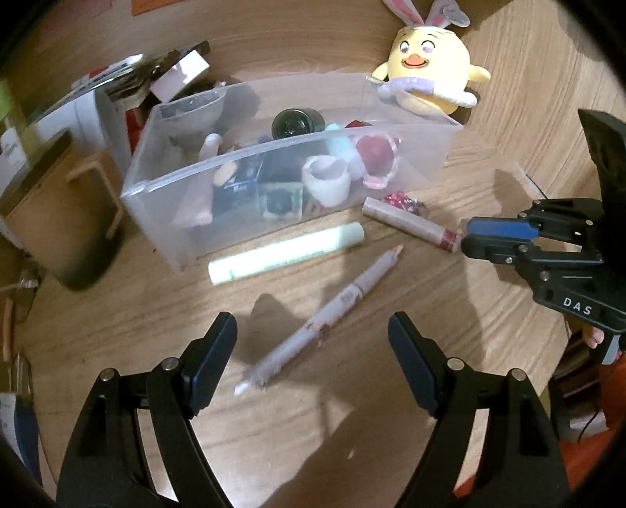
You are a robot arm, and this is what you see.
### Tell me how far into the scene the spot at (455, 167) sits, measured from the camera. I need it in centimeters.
24.9

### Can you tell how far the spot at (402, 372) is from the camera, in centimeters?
12.1

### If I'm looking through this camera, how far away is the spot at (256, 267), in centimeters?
15.0

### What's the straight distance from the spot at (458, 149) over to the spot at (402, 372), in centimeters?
31.9

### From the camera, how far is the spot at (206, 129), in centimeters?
22.2

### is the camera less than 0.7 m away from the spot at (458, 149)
Yes.

